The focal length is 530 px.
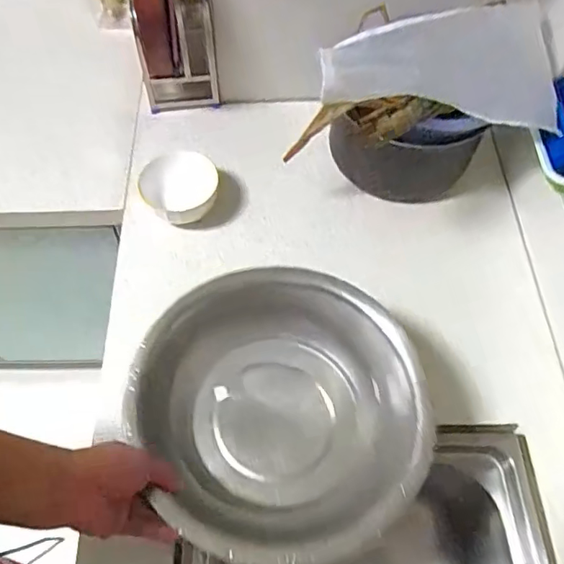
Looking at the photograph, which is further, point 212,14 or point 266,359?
point 212,14

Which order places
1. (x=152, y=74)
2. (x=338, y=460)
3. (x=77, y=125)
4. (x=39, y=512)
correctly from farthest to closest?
(x=77, y=125), (x=152, y=74), (x=338, y=460), (x=39, y=512)

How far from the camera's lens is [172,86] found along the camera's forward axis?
89.6 cm

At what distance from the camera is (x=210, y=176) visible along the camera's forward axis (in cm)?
83.6

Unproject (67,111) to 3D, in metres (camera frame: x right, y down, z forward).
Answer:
(-0.546, -0.431, 1.317)

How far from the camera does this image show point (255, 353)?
0.640m

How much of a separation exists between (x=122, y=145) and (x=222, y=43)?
613mm

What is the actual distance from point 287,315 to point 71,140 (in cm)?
102.3

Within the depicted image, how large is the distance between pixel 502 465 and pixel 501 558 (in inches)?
7.54

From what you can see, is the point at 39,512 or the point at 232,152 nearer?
the point at 39,512

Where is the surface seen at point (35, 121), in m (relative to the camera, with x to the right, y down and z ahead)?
(-0.658, -0.427, 1.376)

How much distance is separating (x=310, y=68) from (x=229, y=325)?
0.455m

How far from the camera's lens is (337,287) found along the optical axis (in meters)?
0.628

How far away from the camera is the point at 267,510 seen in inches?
22.39

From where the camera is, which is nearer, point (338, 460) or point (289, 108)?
point (338, 460)

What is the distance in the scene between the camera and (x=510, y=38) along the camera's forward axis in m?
0.739

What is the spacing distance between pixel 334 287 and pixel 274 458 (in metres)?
0.209

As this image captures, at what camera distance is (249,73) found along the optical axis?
34.04 inches

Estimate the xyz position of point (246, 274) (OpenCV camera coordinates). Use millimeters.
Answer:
(-43, -8, 629)

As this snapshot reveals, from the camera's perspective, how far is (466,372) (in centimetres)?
70.7

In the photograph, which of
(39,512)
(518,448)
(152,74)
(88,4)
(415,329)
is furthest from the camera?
(88,4)

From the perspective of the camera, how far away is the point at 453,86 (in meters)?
0.774

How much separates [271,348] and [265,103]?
19.38 inches
